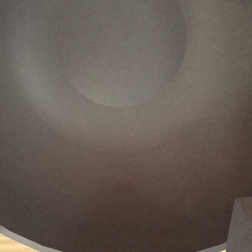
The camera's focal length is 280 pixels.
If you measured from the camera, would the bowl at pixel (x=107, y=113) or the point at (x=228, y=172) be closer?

The point at (x=228, y=172)

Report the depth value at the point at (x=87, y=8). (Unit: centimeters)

About 13.2 cm

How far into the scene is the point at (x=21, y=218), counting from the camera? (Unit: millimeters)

About 107 mm

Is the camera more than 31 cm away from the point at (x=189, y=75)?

No

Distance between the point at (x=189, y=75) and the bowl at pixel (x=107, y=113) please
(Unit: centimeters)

About 4.5 cm

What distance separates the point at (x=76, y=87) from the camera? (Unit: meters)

About 0.143 m

